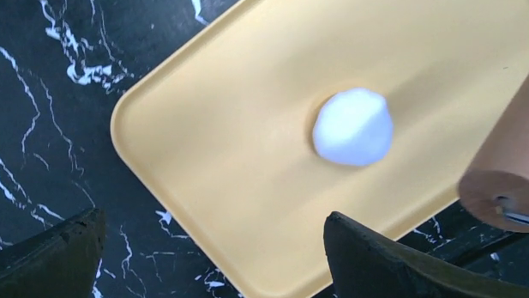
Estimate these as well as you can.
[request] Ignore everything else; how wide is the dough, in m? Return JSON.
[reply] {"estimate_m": 0.056}
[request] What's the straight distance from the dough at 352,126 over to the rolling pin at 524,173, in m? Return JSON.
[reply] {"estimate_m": 0.145}
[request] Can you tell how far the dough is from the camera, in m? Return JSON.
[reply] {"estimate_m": 0.258}
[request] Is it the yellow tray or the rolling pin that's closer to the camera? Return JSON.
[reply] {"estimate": "rolling pin"}
